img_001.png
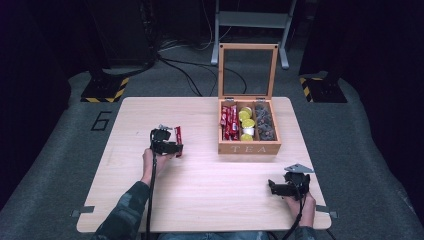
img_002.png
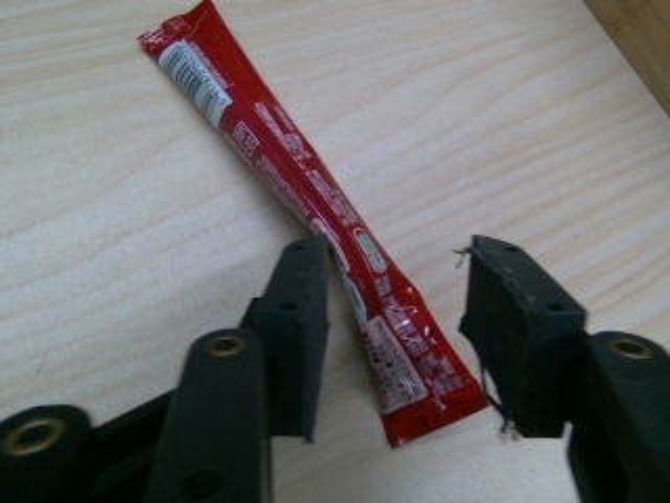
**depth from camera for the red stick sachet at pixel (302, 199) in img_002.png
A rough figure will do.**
The red stick sachet at pixel (302, 199) in img_002.png sits about 12 cm away.

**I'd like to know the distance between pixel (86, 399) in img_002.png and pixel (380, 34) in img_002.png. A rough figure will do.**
I'd say 15 cm.

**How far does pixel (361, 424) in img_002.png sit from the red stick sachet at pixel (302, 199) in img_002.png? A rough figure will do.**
Around 6 cm.

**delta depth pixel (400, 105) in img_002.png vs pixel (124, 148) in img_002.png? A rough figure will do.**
by 2 cm

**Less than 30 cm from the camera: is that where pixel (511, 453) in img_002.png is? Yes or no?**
yes

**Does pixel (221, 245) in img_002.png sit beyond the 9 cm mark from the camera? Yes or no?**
yes

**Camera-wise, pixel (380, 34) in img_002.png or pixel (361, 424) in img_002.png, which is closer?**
Should be pixel (361, 424) in img_002.png.

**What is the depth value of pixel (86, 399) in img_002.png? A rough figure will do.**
11 cm from the camera.

